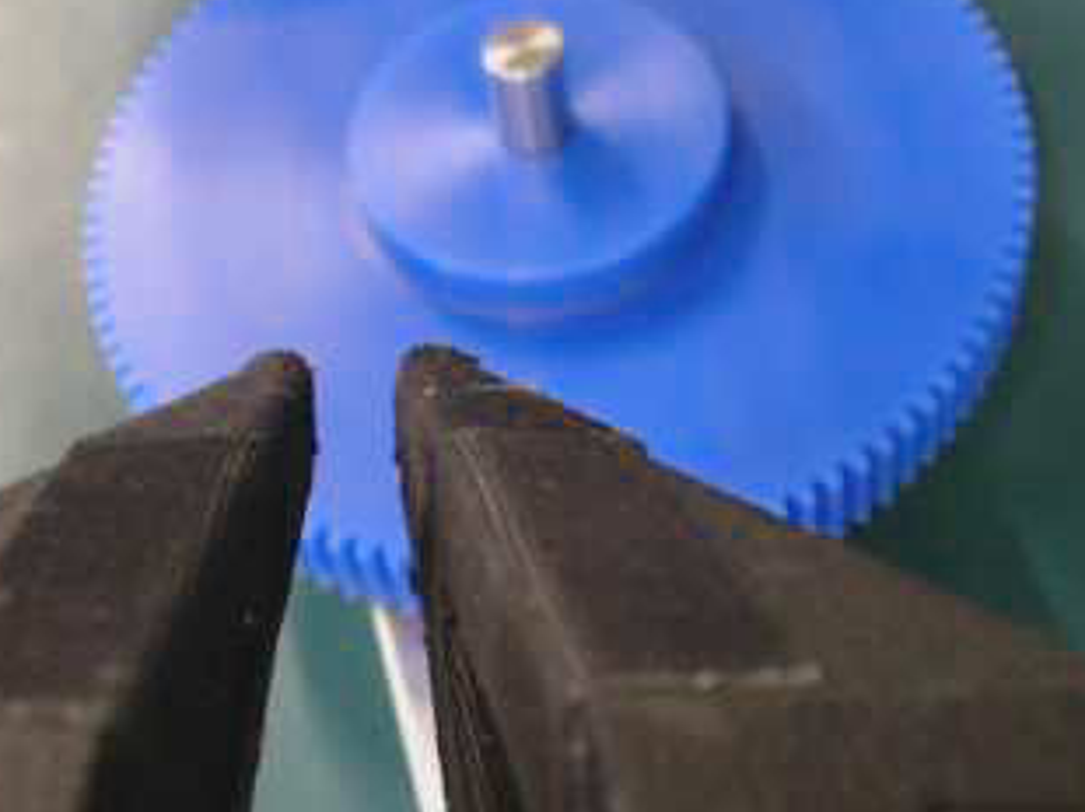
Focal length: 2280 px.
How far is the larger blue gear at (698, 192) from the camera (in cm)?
35.1
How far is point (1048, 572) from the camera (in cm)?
35.7
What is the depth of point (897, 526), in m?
0.367
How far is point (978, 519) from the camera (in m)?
0.364
